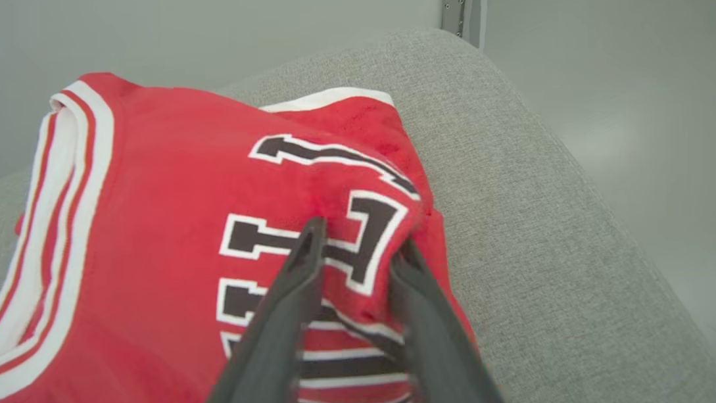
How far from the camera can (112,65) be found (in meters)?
0.404

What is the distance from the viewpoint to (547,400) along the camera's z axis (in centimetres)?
12.5

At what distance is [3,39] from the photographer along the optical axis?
1.137 feet

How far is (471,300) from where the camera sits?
142 millimetres

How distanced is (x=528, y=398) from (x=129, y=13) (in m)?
0.508

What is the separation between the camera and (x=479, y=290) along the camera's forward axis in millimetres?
144

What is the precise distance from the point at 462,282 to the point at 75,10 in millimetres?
495

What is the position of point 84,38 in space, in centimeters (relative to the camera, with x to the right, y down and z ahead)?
(-33.7, -20.2, 37.0)

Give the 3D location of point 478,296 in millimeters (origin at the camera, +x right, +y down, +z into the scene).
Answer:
(52, 41, 142)

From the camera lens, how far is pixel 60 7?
0.338 metres

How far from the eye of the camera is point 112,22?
36.3cm

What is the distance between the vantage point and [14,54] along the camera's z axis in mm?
364
